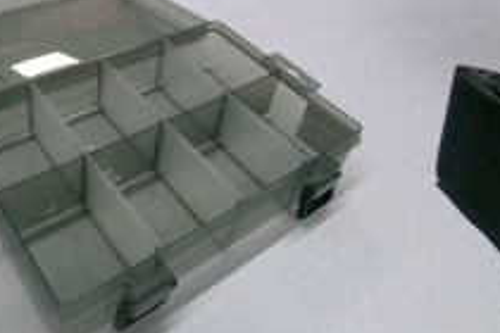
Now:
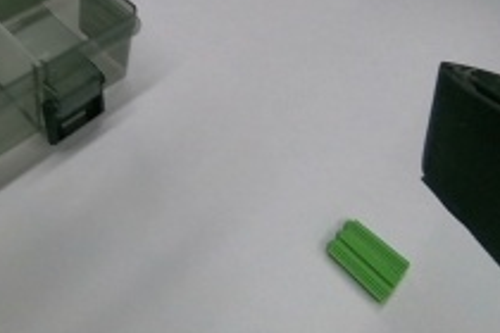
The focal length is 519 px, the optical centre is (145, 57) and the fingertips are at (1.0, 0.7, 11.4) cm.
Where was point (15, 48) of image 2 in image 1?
[284, 148]
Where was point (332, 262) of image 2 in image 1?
out of view
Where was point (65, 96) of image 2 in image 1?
[319, 184]
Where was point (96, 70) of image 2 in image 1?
[337, 168]
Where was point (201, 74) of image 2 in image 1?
[393, 179]
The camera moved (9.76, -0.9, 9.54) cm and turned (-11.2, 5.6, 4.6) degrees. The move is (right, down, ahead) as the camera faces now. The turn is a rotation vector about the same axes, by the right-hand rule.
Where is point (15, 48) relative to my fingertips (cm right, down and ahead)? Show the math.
In image 1: (284, 148)
Lens distortion: small
With the camera's turn undone = (284, 148) rotated by (11.2, -5.6, -4.6) degrees = (232, 36)
Disparity in x = 232 - 15 = 217 px
Pixels from centre = 232 - 145 = 87 px
Depth = (focal length × move right - pixels from centre × move ahead) / disparity = (519 × 9.76 - 87 × 9.54) / 217 = (5065.44 - 829.98) / 217 = 4235.46 / 217 = 19.5 cm
Right of the camera = (x - centre x) × depth / focal length = (15 - 145) × 19.5 / 519 = -4.9 cm
Down from the camera = (y - centre y) × depth / focal length = (48 - 57) × 19.5 / 519 = -0.3 cm
Offset = (right, down, depth) - fingertips = (-4.9, -0.3, 19.5) - (1.0, 0.7, 11.4) = (-5.9, -1.0, 8.1) cm
Between the fingers? no
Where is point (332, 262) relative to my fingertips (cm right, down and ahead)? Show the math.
In image 1: out of view, so can't triangulate
Depth by eye ≈ 19.0 cm
Right of the camera = (x - centre x) × depth / focal length = (332 - 145) × 19.0 / 519 = 6.8 cm
Down from the camera = (y - centre y) × depth / focal length = (262 - 57) × 19.0 / 519 = 7.5 cm
Offset = (right, down, depth) - fingertips = (6.8, 7.5, 19.0) - (1.0, 0.7, 11.4) = (5.8, 6.8, 7.6) cm
Between the fingers? no
